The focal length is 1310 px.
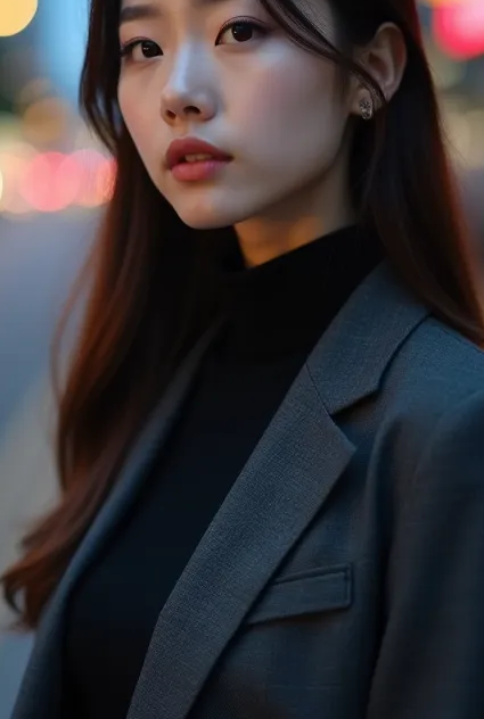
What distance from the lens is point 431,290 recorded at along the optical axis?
1.72m

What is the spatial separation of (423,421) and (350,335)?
295 mm

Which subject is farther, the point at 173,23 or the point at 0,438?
the point at 0,438

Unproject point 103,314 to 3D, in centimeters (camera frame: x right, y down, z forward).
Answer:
(-24, -8, 227)

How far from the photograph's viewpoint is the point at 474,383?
1.43 meters

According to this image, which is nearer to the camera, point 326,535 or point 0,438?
point 326,535

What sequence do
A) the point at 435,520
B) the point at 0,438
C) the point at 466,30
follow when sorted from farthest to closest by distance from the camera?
1. the point at 466,30
2. the point at 0,438
3. the point at 435,520

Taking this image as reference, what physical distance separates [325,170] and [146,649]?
2.24 ft

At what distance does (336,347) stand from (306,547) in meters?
0.30

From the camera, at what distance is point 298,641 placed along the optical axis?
148cm

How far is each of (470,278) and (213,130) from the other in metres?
0.42

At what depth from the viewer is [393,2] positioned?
70.0 inches

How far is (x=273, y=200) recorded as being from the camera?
174 centimetres

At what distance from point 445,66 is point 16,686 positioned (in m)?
26.3

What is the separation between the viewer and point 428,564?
136 cm

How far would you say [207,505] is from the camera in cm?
180

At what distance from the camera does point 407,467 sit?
144 centimetres

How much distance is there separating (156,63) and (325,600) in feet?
2.56

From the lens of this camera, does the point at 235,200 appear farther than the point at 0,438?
No

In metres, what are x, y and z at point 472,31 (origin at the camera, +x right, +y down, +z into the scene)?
(3.19, -4.55, 17.86)

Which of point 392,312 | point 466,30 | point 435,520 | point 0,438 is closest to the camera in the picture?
point 435,520

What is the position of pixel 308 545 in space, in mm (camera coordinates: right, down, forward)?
(76, 214, 1520)

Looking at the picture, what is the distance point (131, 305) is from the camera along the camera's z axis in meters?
2.23
